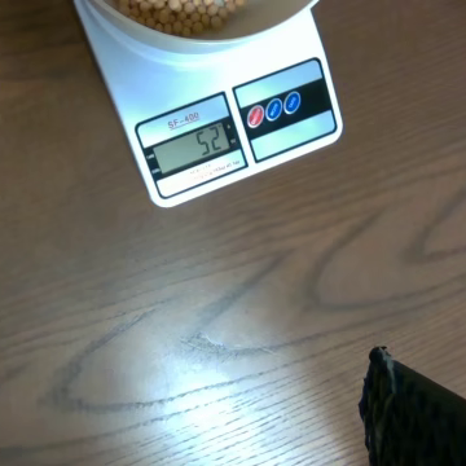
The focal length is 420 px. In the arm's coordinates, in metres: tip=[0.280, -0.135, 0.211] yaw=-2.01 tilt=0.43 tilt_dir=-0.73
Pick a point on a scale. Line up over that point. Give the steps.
Scale: at (228, 110)
Spot straight below the gripper: (131, 266)
Offset right in the image ≈ 0.065 m
Offset up in the image ≈ 0.111 m
Image right, in the arm's axes = (cos(yaw), sin(yaw)) = (cos(-2.01), sin(-2.01)) = (-0.425, -0.905)
Image up, in the arm's axes = (-sin(yaw), cos(yaw)) = (0.905, -0.425)
Move = offset right · image right + offset up · image up = 0.065 · (-0.425, -0.905) + 0.111 · (0.905, -0.425) = (0.073, -0.106) m
New position = tip + move = (0.280, -0.135) + (0.073, -0.106) = (0.353, -0.241) m
Distance to move = √(0.073² + (-0.106)²) = 0.129 m
Lined up already (within 0.02 m)? 0.129 ≥ 0.02, so no
